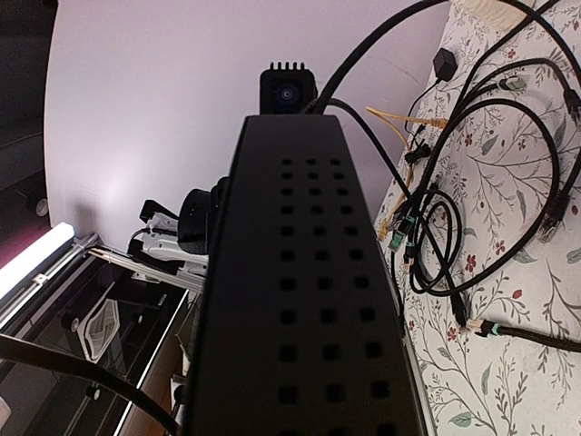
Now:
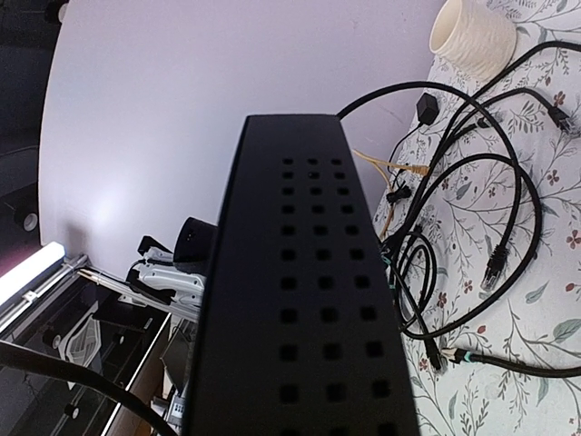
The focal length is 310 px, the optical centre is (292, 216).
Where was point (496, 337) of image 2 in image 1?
[534, 302]
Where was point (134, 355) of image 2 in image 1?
[153, 333]
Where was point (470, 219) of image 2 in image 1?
[499, 174]
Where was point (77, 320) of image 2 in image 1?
[95, 301]
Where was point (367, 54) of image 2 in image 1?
[378, 12]
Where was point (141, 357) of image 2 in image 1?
[160, 335]
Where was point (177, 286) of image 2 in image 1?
[186, 258]
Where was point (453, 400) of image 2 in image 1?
[486, 373]
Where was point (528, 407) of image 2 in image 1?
[573, 381]
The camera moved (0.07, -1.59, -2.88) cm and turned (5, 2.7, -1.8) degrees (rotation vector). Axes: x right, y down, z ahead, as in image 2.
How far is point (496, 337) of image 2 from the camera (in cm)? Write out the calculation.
Same point in image 1: (534, 302)
Lens distortion: too large to triangulate
Depth ≈ 21.5 cm
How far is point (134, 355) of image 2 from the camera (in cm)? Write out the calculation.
Same point in image 1: (153, 333)
Lens distortion: too large to triangulate
Depth ≈ 485.2 cm
